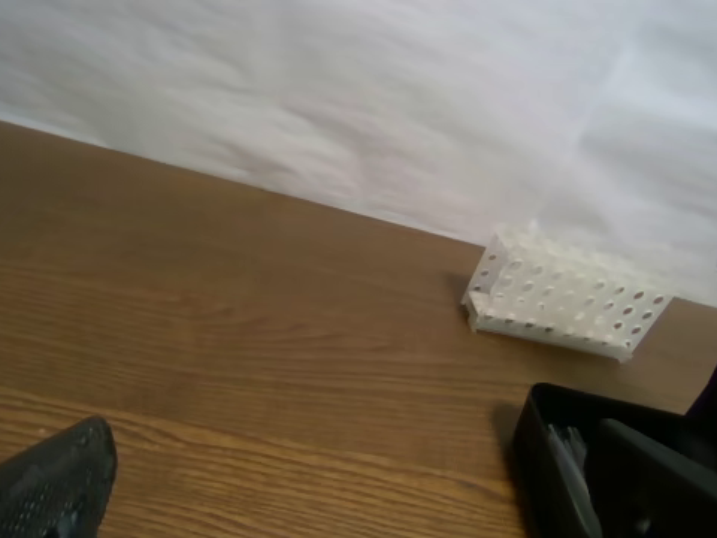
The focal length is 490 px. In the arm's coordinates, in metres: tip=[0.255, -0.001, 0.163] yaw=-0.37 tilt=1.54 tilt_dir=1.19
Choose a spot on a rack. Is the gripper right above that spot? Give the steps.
Rack: at (565, 293)
Spot straight below the gripper: below the picture
Error right in the picture ≈ 0.231 m
Error up in the picture ≈ 0.348 m
Picture right, in the arm's axes = (cos(yaw), sin(yaw)) = (cos(-0.37), sin(-0.37)) = (0.932, -0.362)
Picture up, in the arm's axes = (-sin(yaw), cos(yaw)) = (0.362, 0.932)
Move = error right · picture right + error up · picture up = 0.231 · (0.932, -0.362) + 0.348 · (0.362, 0.932) = (0.341, 0.241) m
Target = tip + move = (0.255, -0.001) + (0.341, 0.241) = (0.596, 0.240) m
Distance to move = √(0.341² + 0.241²) = 0.418 m
Lined up (within 0.02 m)? 0.418 ≥ 0.02, so no
